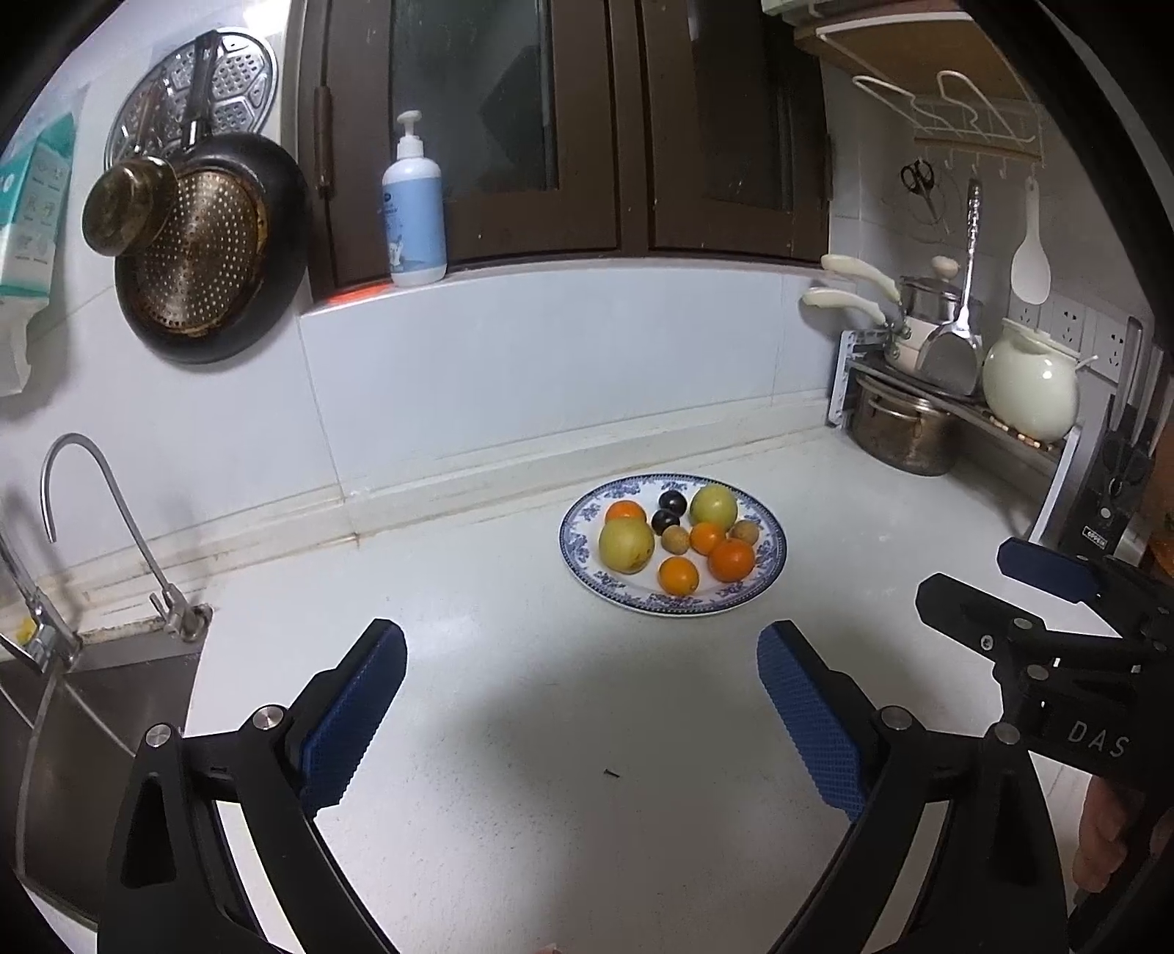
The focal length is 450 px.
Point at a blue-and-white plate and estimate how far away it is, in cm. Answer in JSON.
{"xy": [637, 591], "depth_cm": 36.6}
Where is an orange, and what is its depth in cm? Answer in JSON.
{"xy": [731, 561], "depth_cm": 36.2}
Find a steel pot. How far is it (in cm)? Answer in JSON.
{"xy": [899, 428], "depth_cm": 50.7}
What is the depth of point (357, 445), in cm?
42.4
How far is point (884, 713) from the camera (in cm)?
6.6
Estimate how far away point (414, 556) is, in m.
0.427
